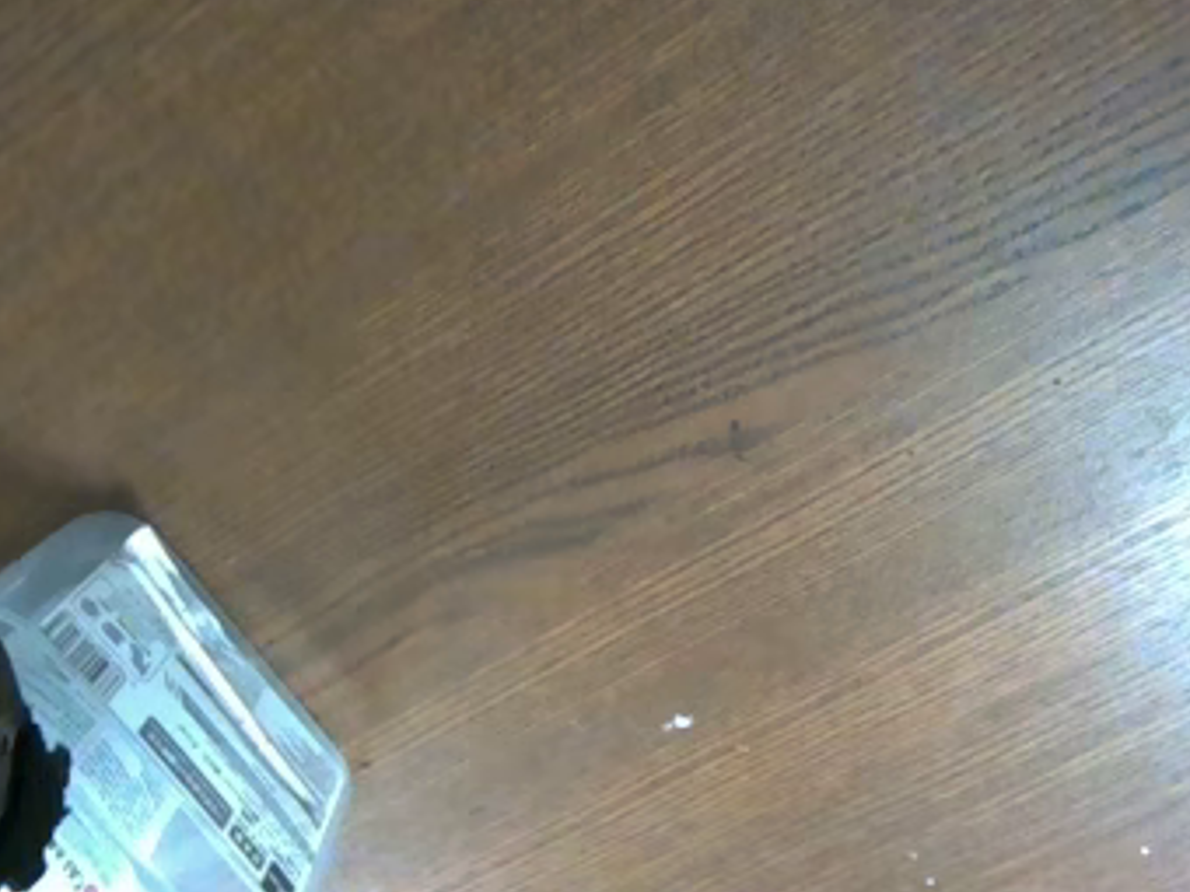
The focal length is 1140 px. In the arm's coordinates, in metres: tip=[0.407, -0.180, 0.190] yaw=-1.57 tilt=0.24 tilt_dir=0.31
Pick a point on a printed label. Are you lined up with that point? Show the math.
Printed label: at (180, 718)
Going straight down, the gripper lands at: (633, 272)
Error right in the image ≈ -0.105 m
Error up in the image ≈ -0.101 m
Image right, in the arm's axes = (cos(yaw), sin(yaw)) = (cos(-1.57), sin(-1.57)) = (0.001, -1.000)
Image up, in the arm's axes = (-sin(yaw), cos(yaw)) = (1.000, 0.001)
Move = error right × image right + error up × image up = -0.105 × (0.001, -1.000) + (-0.101) × (1.000, 0.001) = (-0.101, 0.105) m
New position = tip + move = (0.407, -0.180) + (-0.101, 0.105) = (0.306, -0.075) m
Distance to move = √((-0.101)² + 0.105²) = 0.146 m
Lined up (within 0.02 m)? 0.146 ≥ 0.02, so no
